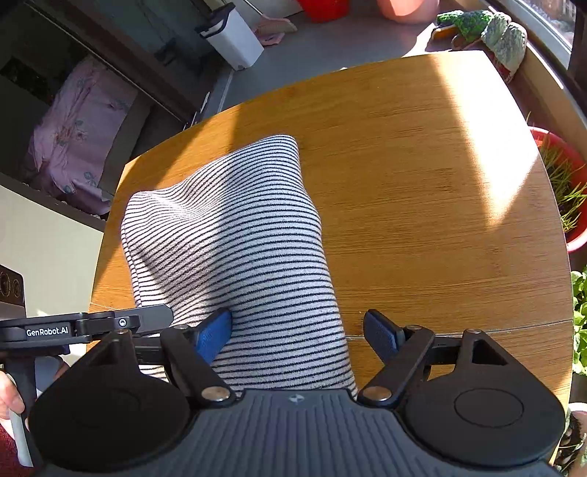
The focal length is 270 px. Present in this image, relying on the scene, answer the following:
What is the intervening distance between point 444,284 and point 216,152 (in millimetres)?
259

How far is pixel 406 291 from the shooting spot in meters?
0.163

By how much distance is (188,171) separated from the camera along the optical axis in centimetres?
29.8

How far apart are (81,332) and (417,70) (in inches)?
13.59

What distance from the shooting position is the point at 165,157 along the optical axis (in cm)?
34.6

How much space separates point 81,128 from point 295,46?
1.248 metres

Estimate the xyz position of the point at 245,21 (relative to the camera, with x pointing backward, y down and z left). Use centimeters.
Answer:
(-118.3, -135.7, 29.8)

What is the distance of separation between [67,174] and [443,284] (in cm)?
155.9

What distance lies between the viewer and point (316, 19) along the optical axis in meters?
1.127

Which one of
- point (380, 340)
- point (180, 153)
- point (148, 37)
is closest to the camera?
point (380, 340)

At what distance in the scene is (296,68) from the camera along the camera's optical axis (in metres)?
1.066

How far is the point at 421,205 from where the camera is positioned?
0.173m

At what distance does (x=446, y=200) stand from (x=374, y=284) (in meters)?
0.077

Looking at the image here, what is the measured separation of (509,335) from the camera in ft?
0.414

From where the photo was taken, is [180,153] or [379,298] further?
[180,153]

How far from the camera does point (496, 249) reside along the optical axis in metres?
0.144

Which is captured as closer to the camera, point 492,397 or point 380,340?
point 492,397

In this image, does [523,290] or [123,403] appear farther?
[523,290]

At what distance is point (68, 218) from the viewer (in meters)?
0.588

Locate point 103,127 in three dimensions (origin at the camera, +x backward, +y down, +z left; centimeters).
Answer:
(-120.0, -72.9, 113.8)

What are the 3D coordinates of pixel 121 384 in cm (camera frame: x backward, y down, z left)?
(-5.2, 3.3, 4.3)

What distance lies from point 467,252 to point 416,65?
0.192m

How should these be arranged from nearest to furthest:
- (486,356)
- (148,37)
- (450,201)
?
(486,356) < (450,201) < (148,37)
